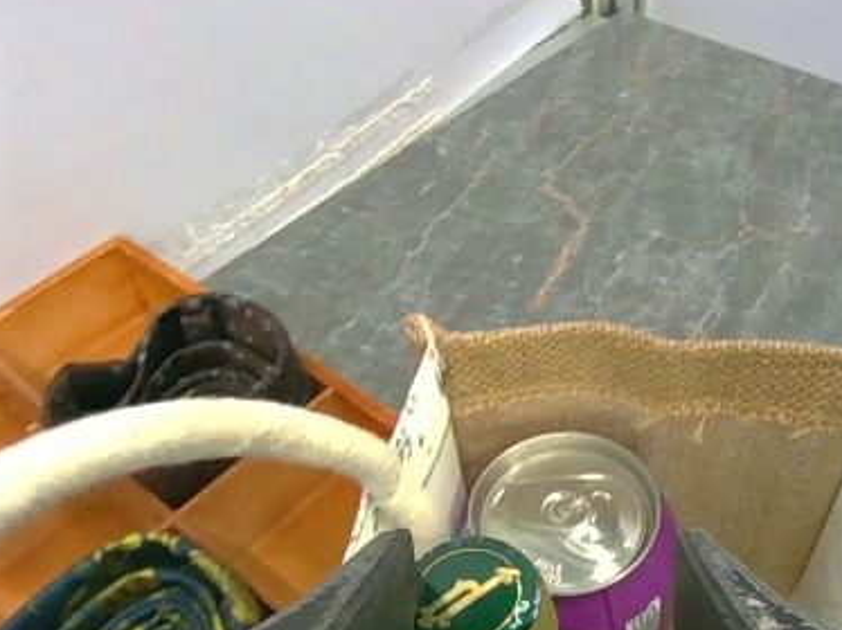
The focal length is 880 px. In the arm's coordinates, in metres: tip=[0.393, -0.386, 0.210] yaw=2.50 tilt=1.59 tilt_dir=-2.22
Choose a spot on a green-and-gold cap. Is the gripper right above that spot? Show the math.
Green-and-gold cap: at (478, 604)
Where the gripper would land: (543, 570)
Error right in the image ~ -0.012 m
Error up in the image ~ -0.006 m
Image right, in the arm's axes = (cos(yaw), sin(yaw)) = (cos(2.50), sin(2.50)) = (-0.801, 0.598)
Image up, in the arm's axes = (-sin(yaw), cos(yaw)) = (-0.598, -0.801)
Move = error right * image right + error up * image up = -0.012 * (-0.801, 0.598) + (-0.006) * (-0.598, -0.801) = (0.013, -0.002) m
Target = tip + move = (0.393, -0.386) + (0.013, -0.002) = (0.406, -0.388) m
Distance to move = sqrt(0.013**2 + (-0.002)**2) = 0.013 m
Lined up (within 0.02 m)? 0.013 < 0.02, so yes
